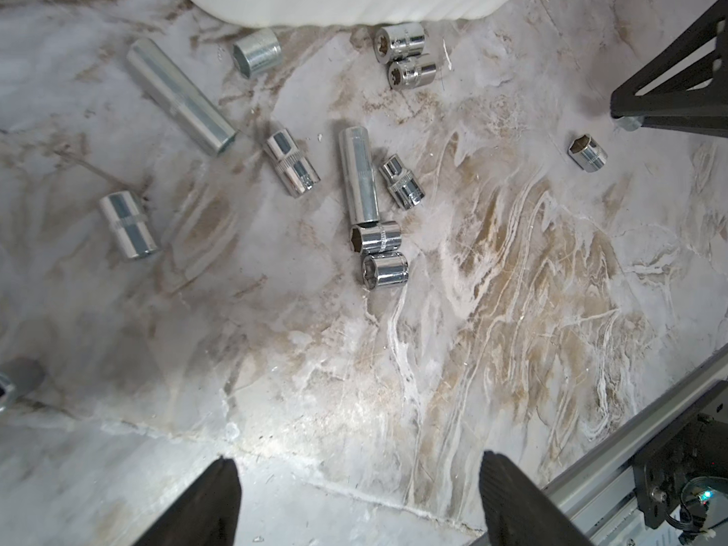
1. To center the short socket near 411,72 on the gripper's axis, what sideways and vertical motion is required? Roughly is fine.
Shift 30 mm right and 100 mm up.
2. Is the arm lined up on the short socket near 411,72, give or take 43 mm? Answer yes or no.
no
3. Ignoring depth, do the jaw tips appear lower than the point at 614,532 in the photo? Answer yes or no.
No.
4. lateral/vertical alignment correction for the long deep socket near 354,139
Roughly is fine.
Shift it 3 mm left and 69 mm up.
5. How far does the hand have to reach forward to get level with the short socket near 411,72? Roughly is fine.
164 mm along the approach axis.
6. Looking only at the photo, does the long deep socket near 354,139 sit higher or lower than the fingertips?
The long deep socket near 354,139 is higher in the photo.
